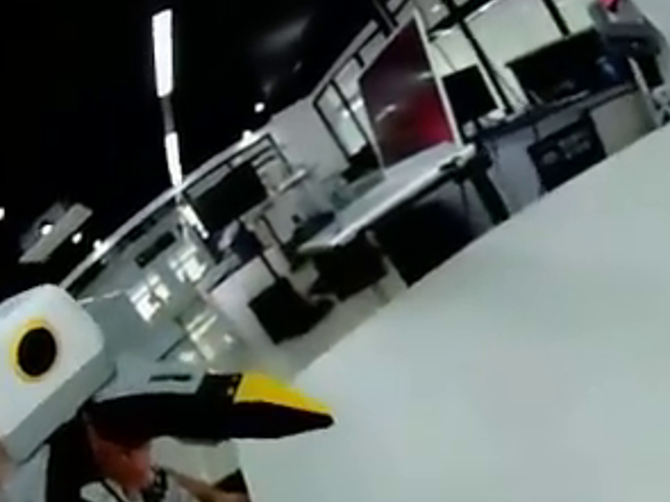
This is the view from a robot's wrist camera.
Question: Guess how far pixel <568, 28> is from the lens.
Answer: 121.8 in

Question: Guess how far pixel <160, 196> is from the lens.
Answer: 213.8 in

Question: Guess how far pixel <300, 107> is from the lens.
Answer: 230.6 in

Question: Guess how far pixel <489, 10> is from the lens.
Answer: 143.0 in

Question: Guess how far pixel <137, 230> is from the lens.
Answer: 211.6 in

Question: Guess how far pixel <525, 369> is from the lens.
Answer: 12.0 in

